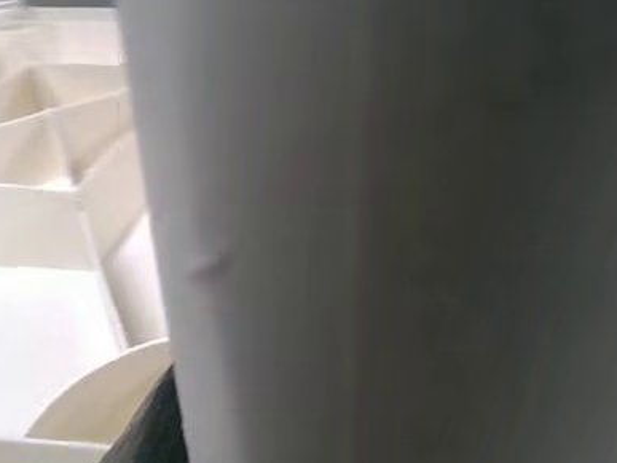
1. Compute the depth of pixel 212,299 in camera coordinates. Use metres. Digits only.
0.054
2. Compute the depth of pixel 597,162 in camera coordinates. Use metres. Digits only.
0.043
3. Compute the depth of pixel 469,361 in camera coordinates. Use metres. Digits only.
0.048
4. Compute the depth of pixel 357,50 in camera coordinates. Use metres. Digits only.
0.042
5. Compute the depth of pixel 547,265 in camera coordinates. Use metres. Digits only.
0.045
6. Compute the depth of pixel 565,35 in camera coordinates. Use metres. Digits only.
0.040
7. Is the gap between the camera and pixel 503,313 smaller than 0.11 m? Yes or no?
yes
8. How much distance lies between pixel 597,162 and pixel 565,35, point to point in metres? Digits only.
0.009
